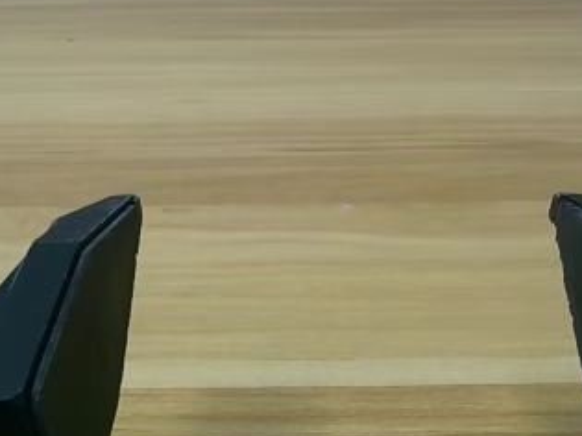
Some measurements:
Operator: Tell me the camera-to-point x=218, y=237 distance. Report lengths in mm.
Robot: 228 mm
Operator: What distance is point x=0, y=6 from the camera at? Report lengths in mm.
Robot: 422 mm
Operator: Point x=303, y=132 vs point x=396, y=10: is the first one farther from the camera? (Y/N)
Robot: N
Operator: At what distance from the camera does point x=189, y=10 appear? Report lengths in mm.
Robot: 418 mm
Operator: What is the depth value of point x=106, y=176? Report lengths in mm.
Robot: 259 mm
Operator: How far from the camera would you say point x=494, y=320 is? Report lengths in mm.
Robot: 196 mm
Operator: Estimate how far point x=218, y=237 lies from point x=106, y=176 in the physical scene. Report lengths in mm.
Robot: 57 mm
